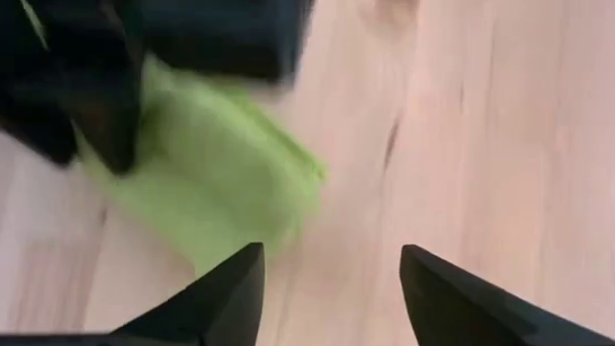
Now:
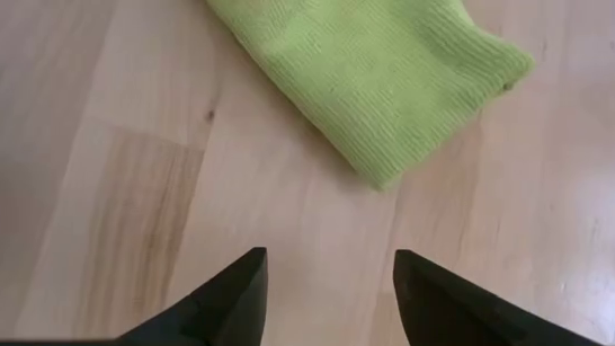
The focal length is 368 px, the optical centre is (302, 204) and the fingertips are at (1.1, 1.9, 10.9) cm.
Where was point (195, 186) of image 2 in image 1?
[93, 279]
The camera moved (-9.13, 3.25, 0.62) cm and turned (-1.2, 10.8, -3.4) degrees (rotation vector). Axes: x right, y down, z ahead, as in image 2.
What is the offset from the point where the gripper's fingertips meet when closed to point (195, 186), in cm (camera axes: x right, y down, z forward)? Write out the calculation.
Match in image 1: (93, 279)
Lens distortion: small
Without the rotation = (93, 279) rotated by (1.2, -10.8, 3.4) degrees = (-15, 265)
Parallax in x = -15 - 195 = -210 px
Pixels from centre = -15 - 302 = -317 px
Depth = (focal length × move right - pixels from centre × move ahead) / parallax = (368 × (-9.13) - (-317) × 0.62) / (-210) = (-3359.84 - (-196.54)) / (-210) = -3163.3 / (-210) = 15.1 cm
Right of the camera = (x - centre x) × depth / focal length = (195 - 302) × 15.1 / 368 = -4.4 cm
Down from the camera = (y - centre y) × depth / focal length = (186 - 204) × 15.1 / 368 = -0.7 cm
From the fingertips = (right, down, depth) - fingertips = (-4.4, -0.7, 15.1) - (1.1, 1.9, 10.9) = (-5.5, -2.6, 4.2) cm
If I closed now, would that point be between the fingertips? no
